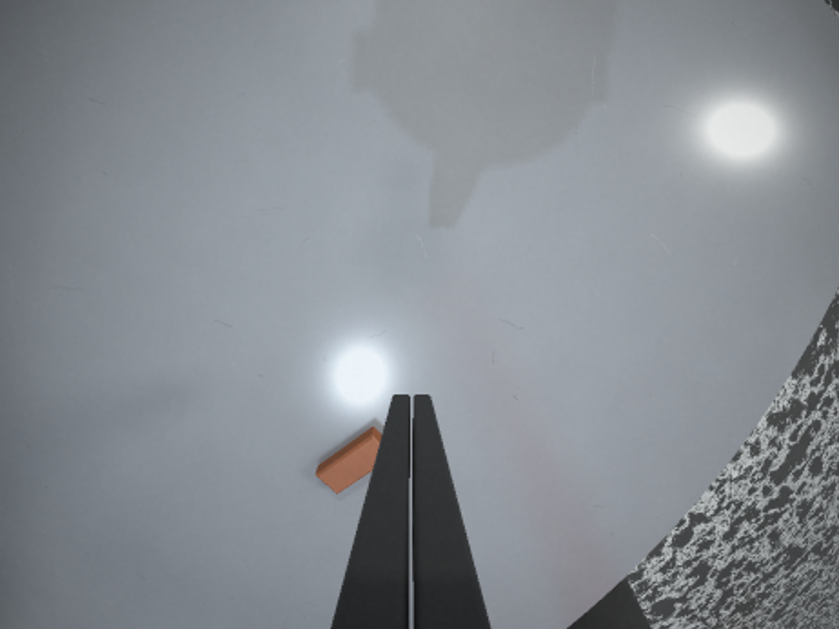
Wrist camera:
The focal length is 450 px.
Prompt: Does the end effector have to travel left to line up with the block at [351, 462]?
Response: yes

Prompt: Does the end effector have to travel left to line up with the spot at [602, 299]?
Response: no

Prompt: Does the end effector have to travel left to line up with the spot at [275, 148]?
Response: yes

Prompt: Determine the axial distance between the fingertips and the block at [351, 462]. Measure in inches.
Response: approx. 3.3 in

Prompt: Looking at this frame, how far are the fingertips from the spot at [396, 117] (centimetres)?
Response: approx. 13.8 cm

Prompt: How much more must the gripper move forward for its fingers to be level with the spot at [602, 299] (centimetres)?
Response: approx. 9.8 cm

